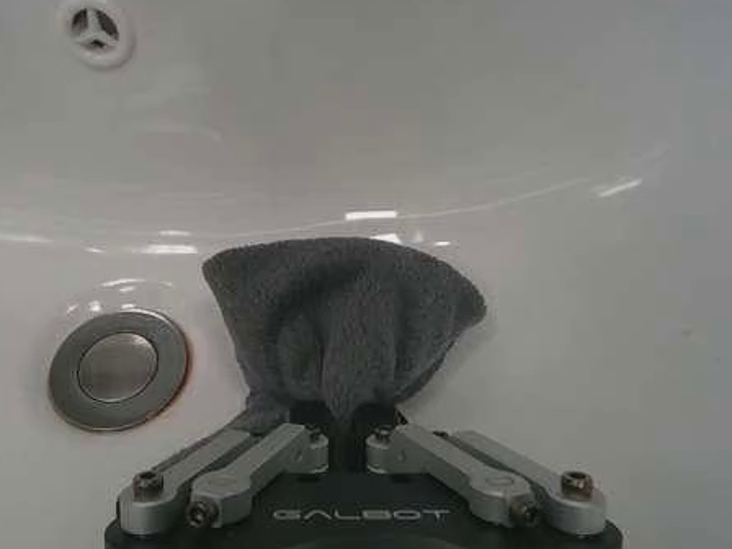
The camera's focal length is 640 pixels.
Looking through the camera, the point at (508, 347) is about 26.9 centimeters away.
Relative to the camera, the point at (634, 352) sits at a depth of 26.5 centimeters.
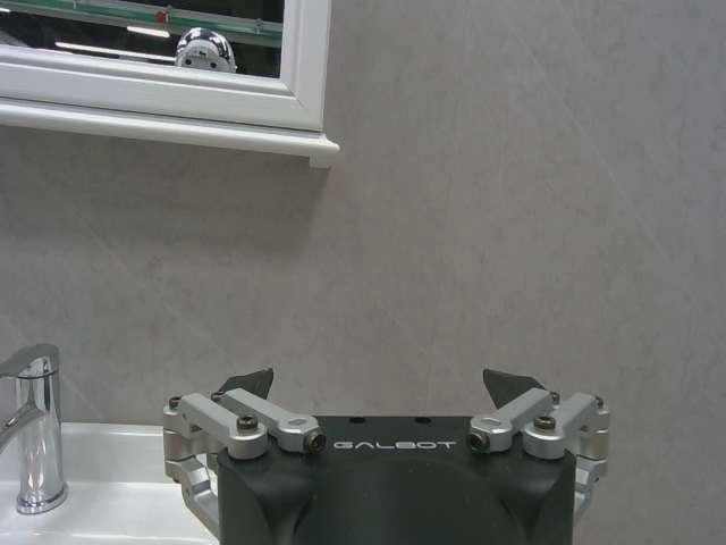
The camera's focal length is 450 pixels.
Looking through the camera, the point at (360, 135) is about 58.4 centimeters away.
Relative to the camera, the point at (347, 177) sits at a depth of 59.1 centimeters.
